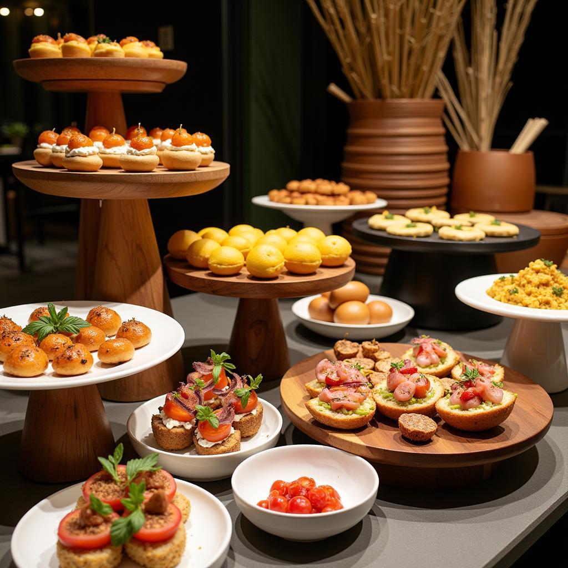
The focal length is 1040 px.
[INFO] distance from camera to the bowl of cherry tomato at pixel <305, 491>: 1.10 m
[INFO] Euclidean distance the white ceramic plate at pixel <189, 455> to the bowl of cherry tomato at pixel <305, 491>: 0.15 m
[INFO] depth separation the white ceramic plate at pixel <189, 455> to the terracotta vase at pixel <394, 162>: 0.87 m
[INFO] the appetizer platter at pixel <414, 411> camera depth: 1.21 m
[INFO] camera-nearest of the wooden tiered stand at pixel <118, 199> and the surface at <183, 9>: The wooden tiered stand at pixel <118, 199>
